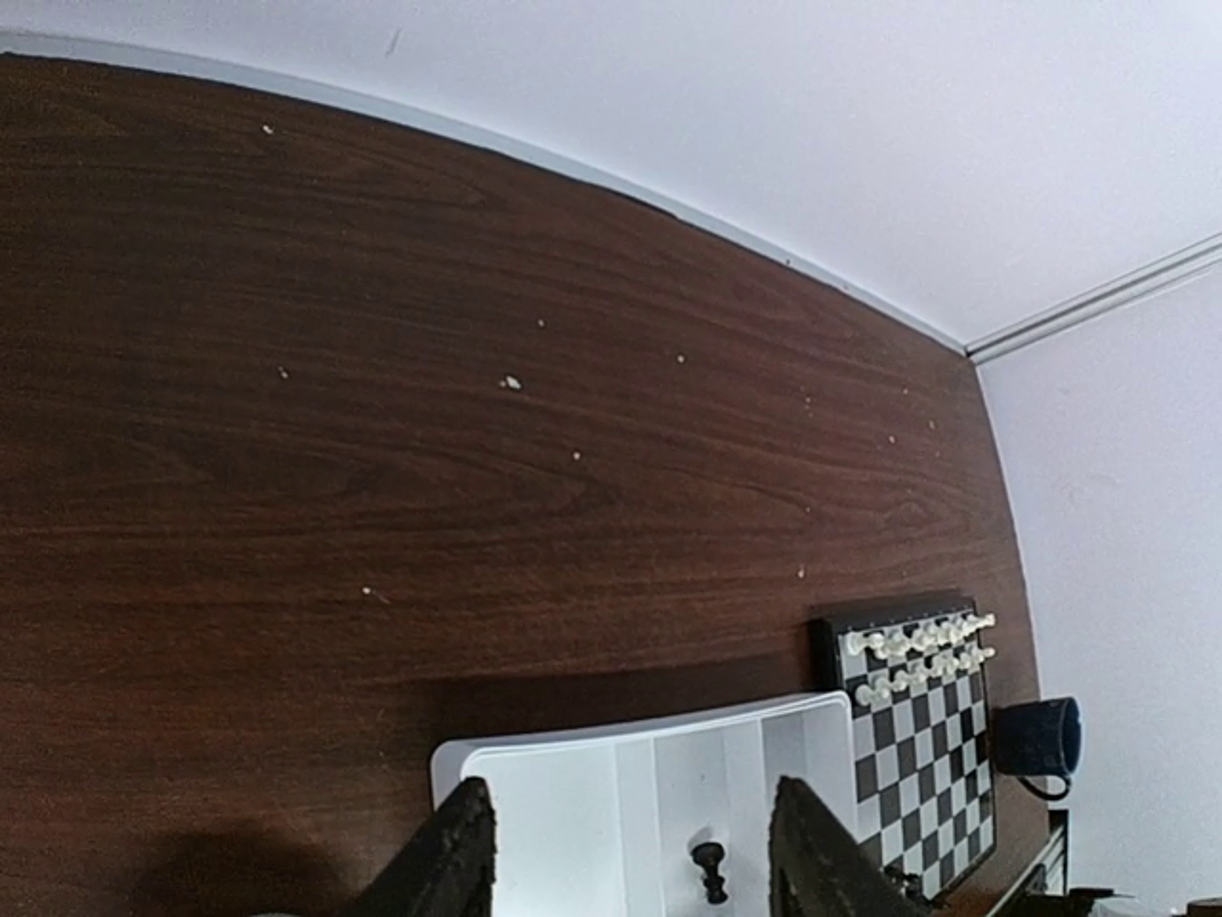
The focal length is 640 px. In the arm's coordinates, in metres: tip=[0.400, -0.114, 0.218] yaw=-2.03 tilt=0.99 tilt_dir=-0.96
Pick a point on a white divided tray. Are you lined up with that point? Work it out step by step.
White divided tray: pixel (604, 810)
Where the gripper would land if lowered vertically: (355, 743)
Offset right in the picture ≈ 0.133 m
Offset up in the picture ≈ -0.030 m
Picture right, in the arm's axes = (cos(yaw), sin(yaw)) = (cos(-2.03), sin(-2.03)) = (-0.443, -0.896)
Picture up, in the arm's axes = (-sin(yaw), cos(yaw)) = (0.896, -0.443)
Move = offset right × picture right + offset up × picture up = 0.133 × (-0.443, -0.896) + (-0.030) × (0.896, -0.443) = (-0.086, -0.106) m
Goal = tip + move = (0.400, -0.114) + (-0.086, -0.106) = (0.314, -0.220) m
Length of the move = √((-0.086)² + (-0.106)²) = 0.136 m
Lined up (within 0.02 m)? 0.136 ≥ 0.02, so no
